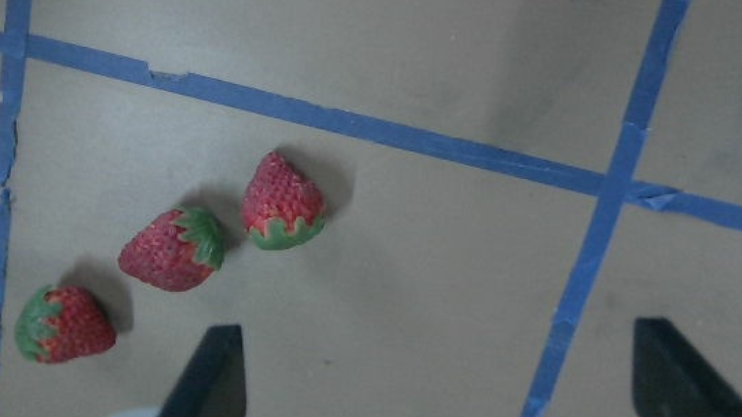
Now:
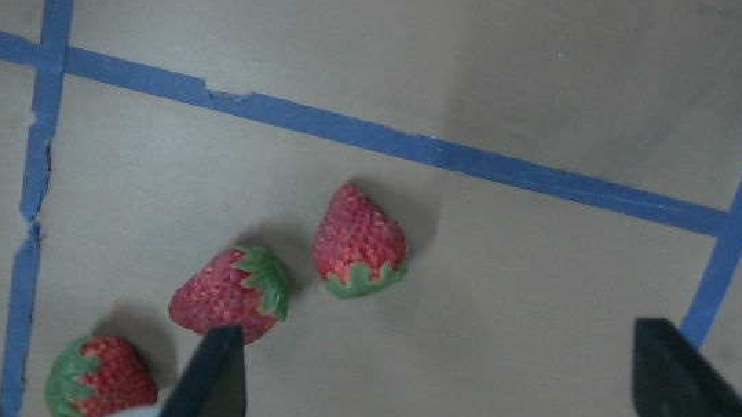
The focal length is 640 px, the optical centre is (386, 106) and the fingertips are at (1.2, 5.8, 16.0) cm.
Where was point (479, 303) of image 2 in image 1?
[392, 255]
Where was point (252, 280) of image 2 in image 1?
[188, 234]
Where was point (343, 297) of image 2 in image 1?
[266, 249]
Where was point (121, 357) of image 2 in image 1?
[81, 303]
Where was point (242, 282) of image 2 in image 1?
[179, 236]
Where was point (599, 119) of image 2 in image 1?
[489, 93]
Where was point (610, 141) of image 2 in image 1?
[500, 113]
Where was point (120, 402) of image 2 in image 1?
[80, 342]
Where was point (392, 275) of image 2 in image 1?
[306, 229]
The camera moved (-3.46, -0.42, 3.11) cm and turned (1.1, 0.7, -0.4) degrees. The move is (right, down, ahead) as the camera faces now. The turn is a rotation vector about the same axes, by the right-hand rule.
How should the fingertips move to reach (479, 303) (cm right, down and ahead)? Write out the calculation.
Same point in image 1: (392, 255)
Lens distortion: small
Without the rotation = (392, 255) rotated by (-1.1, -0.7, 0.4) degrees = (383, 268)
Parallax in x = 383 − 479 = -96 px
Pixels from centre = 383 − 386 = -3 px
Depth = (focal length × move right − pixels from centre × move ahead) ÷ parallax = (640 × (-3.46) − (-3) × 3.11) ÷ (-96) = (-2214.4 − (-9.33)) ÷ (-96) = -2205.07 ÷ (-96) = 23.0 cm
Right of the camera = (x − centre x) × depth ÷ focal length = (479 − 386) × 23.0 ÷ 640 = 3.3 cm
Down from the camera = (y − centre y) × depth ÷ focal length = (303 − 106) × 23.0 ÷ 640 = 7.1 cm
From the fingertips = (right, down, depth) − fingertips = (3.3, 7.1, 23.0) − (1.2, 5.8, 16.0) = (2.1, 1.3, 7.0) cm
Between the fingers? no
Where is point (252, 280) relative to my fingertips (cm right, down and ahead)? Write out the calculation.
Same point in image 1: (188, 234)
Lens distortion: small
Without the rotation = (188, 234) rotated by (-1.1, -0.7, 0.4) degrees = (178, 246)
Parallax in x = 178 − 252 = -74 px
Pixels from centre = 178 − 386 = -208 px
Depth = (focal length × move right − pixels from centre × move ahead) ÷ parallax = (640 × (-3.46) − (-208) × 3.11) ÷ (-74) = (-2214.4 − (-646.88)) ÷ (-74) = -1567.52 ÷ (-74) = 21.2 cm
Right of the camera = (x − centre x) × depth ÷ focal length = (252 − 386) × 21.2 ÷ 640 = -4.4 cm
Down from the camera = (y − centre y) × depth ÷ focal length = (280 − 106) × 21.2 ÷ 640 = 5.8 cm
From the fingertips = (right, down, depth) − fingertips = (-4.4, 5.8, 21.2) − (1.2, 5.8, 16.0) = (-5.6, 0.0, 5.2) cm
Between the fingers? no
